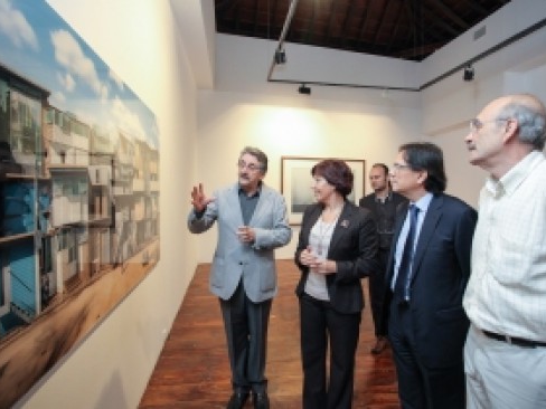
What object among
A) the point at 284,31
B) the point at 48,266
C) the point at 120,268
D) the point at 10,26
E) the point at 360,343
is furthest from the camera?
the point at 284,31

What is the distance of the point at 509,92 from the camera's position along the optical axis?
4995 millimetres

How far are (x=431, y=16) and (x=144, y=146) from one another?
7.02m

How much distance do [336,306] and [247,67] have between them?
600cm

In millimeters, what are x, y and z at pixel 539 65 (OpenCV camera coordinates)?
(4020, -2098, 4680)

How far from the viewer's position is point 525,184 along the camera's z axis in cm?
112

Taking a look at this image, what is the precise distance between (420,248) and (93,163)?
1505 mm

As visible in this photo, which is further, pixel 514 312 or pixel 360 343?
pixel 360 343

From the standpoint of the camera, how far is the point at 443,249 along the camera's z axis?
1.46 metres

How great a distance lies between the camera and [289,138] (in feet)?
22.6

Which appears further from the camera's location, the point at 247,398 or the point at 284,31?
the point at 284,31

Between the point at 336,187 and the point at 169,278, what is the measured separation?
217 cm

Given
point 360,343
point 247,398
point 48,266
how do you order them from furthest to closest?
point 360,343, point 247,398, point 48,266

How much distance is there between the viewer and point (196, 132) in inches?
252

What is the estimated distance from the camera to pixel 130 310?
1.97 meters

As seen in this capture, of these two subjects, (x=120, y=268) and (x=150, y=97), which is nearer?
(x=120, y=268)

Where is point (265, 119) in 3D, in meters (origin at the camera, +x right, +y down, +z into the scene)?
(-0.14, -1.79, 6.80)

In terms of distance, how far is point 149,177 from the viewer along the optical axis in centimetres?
243

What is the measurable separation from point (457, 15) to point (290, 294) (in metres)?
6.35

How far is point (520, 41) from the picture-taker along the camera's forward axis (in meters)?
4.76

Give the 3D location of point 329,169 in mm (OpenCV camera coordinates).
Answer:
(345, -214, 1951)

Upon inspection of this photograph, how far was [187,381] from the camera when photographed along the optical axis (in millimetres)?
2581

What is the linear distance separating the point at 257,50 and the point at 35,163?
6.48 meters
